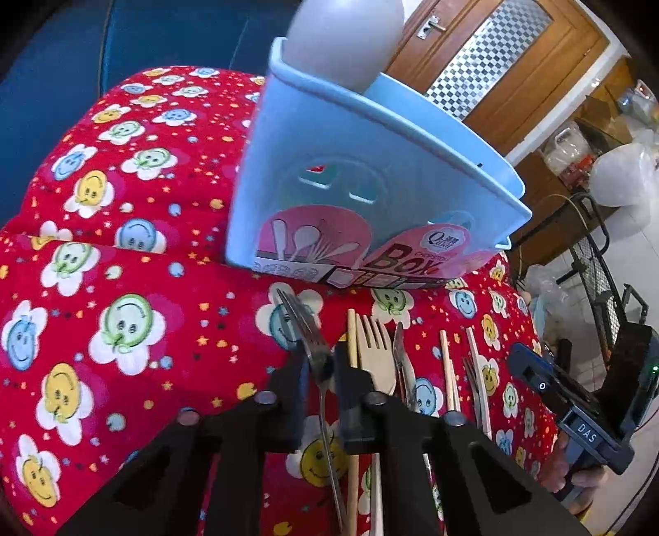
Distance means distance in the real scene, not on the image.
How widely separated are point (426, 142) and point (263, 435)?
3.93 inches

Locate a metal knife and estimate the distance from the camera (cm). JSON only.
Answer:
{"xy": [401, 358], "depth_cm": 14.4}

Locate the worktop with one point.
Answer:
[103, 288]

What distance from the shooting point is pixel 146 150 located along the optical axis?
0.138 metres

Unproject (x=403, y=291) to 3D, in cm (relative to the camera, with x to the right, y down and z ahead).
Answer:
(5.9, 0.6, 18.2)

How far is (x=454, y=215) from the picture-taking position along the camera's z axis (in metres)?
0.102

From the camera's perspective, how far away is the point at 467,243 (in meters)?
0.129

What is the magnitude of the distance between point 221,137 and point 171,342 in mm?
169

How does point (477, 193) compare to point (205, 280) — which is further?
point (205, 280)

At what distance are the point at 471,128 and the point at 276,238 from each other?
1490 millimetres

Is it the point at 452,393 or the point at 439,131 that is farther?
the point at 452,393

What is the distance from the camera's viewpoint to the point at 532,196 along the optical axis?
788mm

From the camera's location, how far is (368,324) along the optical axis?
0.480 ft

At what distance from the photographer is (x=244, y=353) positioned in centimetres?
11.4

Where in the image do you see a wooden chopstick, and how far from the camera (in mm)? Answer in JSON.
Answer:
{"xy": [351, 334], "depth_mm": 138}

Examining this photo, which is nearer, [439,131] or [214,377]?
[214,377]

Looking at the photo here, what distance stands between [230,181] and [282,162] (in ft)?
0.337

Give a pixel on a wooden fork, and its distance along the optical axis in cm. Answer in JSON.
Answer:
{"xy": [372, 351], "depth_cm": 13.5}

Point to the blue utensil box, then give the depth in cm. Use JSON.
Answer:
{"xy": [329, 193], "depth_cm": 8.9}

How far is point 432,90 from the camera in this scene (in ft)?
3.191

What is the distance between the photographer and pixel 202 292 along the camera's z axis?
118 millimetres

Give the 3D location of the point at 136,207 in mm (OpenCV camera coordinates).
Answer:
(-124, -50, 130)

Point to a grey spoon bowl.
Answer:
(344, 37)
